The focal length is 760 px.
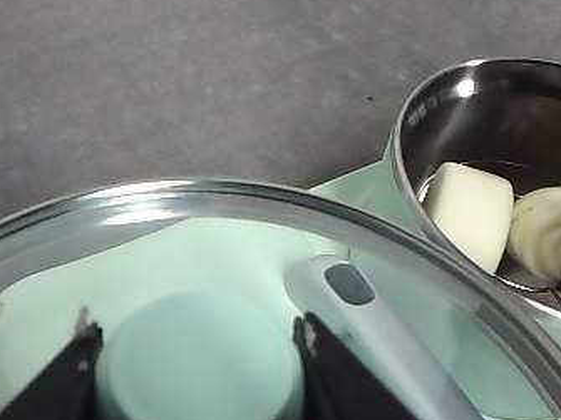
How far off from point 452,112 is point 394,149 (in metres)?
0.05

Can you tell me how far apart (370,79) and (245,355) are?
0.50m

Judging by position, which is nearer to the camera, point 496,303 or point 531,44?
point 496,303

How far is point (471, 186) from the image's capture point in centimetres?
37.0

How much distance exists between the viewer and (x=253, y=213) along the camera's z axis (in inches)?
7.44

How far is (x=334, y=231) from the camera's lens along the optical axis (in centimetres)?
18.9

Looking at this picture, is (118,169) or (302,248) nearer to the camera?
(302,248)

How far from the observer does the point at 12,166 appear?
48.3cm

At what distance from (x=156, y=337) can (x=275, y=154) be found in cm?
42.2

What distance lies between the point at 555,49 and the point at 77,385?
0.62 meters

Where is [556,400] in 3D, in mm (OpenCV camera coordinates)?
(56, 39, 165)

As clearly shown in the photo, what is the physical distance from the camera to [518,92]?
401 millimetres

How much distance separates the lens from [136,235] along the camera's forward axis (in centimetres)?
17.8

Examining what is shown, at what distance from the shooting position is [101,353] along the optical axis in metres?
0.11

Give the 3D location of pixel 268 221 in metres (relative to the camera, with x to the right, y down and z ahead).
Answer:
(-0.003, 0.003, 0.188)

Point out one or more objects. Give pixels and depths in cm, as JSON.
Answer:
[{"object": "ribbed bun", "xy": [556, 230], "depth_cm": 37.3}, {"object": "smooth bun", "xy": [469, 213], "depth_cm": 36.4}]

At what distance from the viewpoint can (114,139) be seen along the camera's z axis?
0.51 meters

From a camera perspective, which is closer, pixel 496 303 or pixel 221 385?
pixel 221 385
